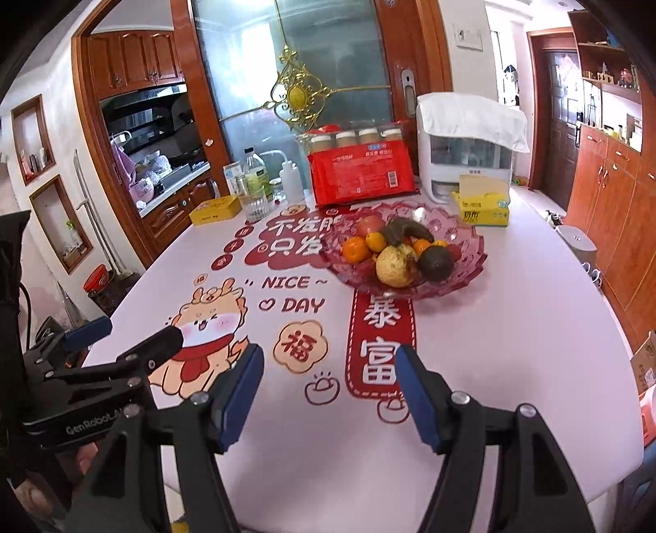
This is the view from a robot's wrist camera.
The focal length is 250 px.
the point at (504, 117) vs the point at (406, 342) depth delta: 0.071 m.
